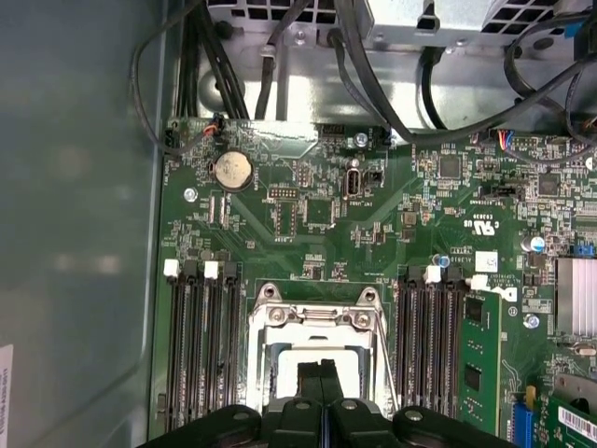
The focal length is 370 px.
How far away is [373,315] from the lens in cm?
20.2

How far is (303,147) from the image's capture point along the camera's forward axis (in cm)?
21.0

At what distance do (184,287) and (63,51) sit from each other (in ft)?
0.40

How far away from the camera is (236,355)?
20.1 centimetres

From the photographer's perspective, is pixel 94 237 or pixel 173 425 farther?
pixel 173 425

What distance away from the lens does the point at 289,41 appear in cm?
22.5

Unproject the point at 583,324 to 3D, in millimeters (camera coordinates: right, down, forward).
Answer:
(154, 52, 197)

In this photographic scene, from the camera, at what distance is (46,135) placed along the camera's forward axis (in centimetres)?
11.2

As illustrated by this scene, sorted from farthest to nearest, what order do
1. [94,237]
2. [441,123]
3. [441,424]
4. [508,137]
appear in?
[441,123]
[508,137]
[94,237]
[441,424]

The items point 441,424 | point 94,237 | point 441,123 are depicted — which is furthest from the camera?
point 441,123

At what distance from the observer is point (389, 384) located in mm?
202

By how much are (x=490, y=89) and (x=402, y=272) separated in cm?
12.8

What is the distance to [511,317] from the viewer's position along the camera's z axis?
207 mm

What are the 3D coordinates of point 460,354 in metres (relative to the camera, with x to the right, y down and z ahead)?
(0.088, 0.068, 0.198)

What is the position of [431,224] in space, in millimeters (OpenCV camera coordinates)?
(76, -2, 209)

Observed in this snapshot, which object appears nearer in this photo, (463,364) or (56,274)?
(56,274)

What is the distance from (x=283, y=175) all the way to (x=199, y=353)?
10.8cm

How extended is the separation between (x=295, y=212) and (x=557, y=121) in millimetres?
170

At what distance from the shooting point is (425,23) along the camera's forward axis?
13.3 centimetres

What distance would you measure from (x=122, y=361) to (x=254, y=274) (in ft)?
0.25

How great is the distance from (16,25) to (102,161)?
0.181ft

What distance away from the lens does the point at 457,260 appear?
0.684ft
